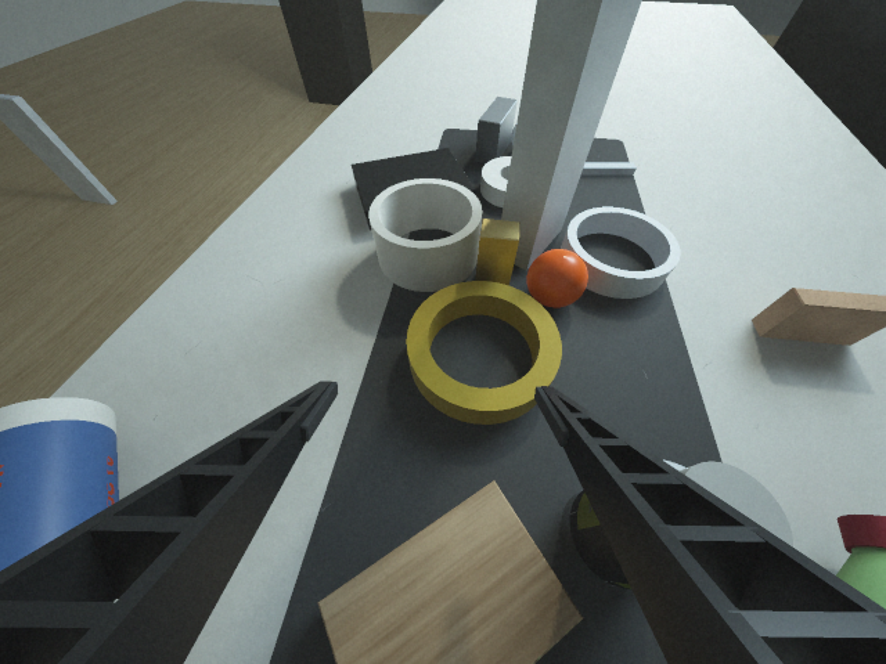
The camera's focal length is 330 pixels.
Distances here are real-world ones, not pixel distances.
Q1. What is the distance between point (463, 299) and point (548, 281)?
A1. 6 cm.

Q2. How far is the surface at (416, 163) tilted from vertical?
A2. 90°.

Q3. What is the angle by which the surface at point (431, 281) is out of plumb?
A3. 0°.

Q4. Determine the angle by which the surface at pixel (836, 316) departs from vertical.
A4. 1°.

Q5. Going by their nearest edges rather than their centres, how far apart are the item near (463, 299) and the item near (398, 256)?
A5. 2 cm.

